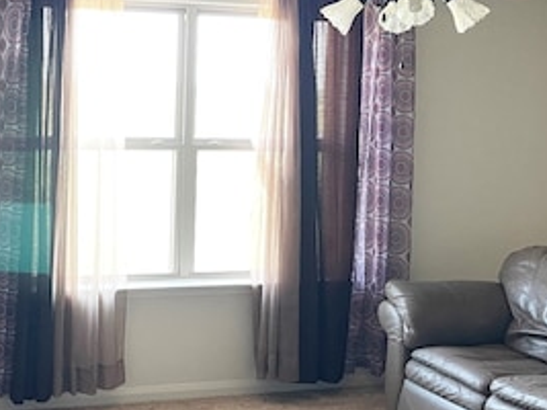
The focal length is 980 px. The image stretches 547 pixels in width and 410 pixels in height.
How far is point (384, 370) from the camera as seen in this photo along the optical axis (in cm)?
572

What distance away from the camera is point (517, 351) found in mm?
5014

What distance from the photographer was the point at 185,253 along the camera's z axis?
5.30m

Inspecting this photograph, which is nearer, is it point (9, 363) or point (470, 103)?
point (9, 363)

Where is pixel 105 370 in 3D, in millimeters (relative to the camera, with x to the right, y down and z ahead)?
(-857, 841, 4987)

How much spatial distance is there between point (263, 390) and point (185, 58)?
1.86 m

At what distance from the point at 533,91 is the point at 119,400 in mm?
3080

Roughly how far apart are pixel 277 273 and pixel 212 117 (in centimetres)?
91

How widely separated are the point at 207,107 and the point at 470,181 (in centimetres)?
169

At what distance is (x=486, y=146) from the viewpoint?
19.7ft

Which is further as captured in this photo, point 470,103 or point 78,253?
point 470,103

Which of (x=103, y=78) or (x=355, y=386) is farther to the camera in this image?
(x=355, y=386)

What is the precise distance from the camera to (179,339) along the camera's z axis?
17.3 feet

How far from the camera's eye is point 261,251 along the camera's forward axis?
5.30 meters

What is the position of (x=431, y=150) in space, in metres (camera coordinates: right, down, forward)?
(0.90, -0.32, 5.84)

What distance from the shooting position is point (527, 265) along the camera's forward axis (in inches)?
209

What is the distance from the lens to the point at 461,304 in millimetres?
5115

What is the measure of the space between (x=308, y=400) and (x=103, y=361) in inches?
45.1

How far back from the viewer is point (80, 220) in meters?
4.84

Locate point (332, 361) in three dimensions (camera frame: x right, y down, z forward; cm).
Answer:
(31, 85, 551)

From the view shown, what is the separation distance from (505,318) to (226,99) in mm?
1817
